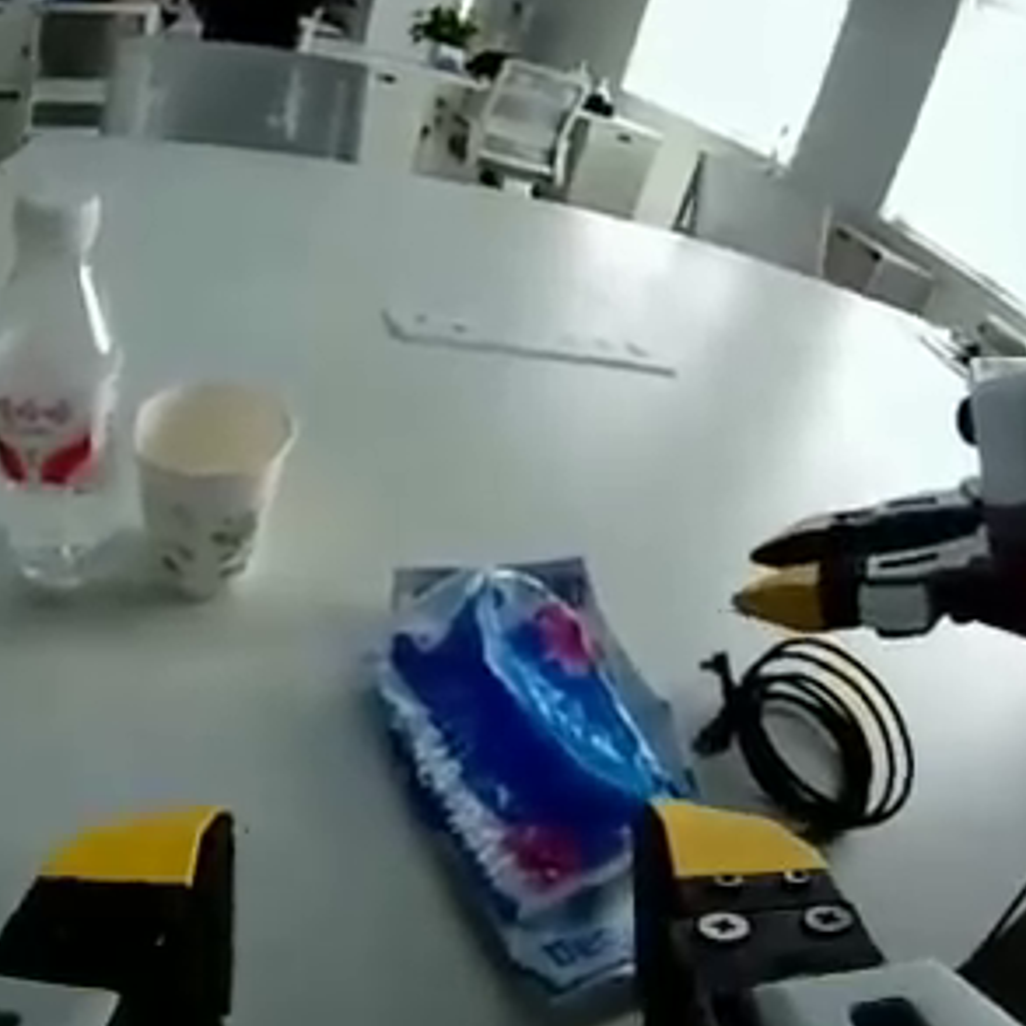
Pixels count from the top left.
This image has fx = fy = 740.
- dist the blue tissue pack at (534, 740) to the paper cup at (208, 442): 0.19 m
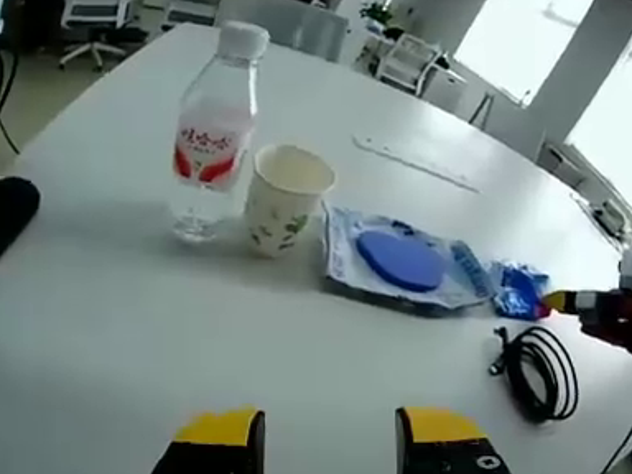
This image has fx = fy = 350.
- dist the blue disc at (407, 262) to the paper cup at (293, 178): 0.15 m
